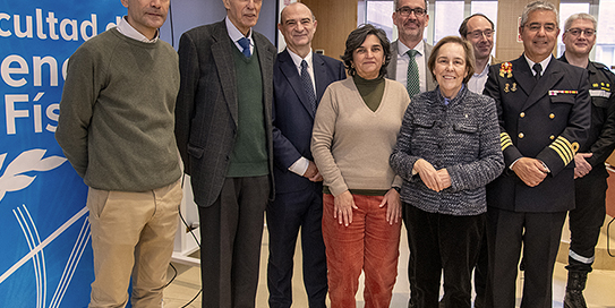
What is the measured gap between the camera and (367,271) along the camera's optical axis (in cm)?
249

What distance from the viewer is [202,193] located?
235 centimetres

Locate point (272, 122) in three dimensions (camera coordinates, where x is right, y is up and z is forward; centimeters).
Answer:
(-17, 15, 252)

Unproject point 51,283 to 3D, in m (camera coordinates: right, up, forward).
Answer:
(-1.00, -0.51, 2.13)

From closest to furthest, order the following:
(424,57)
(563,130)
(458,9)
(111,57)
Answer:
(111,57) < (563,130) < (424,57) < (458,9)

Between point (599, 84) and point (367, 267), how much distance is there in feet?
5.59

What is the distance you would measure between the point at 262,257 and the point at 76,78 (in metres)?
2.56

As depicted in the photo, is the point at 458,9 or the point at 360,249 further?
the point at 458,9

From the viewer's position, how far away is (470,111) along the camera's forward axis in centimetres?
218

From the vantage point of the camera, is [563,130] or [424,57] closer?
[563,130]

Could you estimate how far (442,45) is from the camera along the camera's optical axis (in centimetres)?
223

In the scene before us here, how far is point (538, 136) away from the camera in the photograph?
227 cm

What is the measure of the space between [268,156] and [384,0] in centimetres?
598

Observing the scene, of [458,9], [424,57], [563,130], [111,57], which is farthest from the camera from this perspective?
[458,9]

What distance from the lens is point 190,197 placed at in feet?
13.6

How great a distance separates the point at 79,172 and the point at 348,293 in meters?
1.33

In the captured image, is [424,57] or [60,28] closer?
[60,28]

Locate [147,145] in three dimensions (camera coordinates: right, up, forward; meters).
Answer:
(-0.60, 0.03, 2.00)

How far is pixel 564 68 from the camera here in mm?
2297

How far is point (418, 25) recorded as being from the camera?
109 inches

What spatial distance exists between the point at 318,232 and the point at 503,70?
128cm

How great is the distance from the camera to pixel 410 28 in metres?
2.77

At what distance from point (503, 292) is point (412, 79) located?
3.99ft
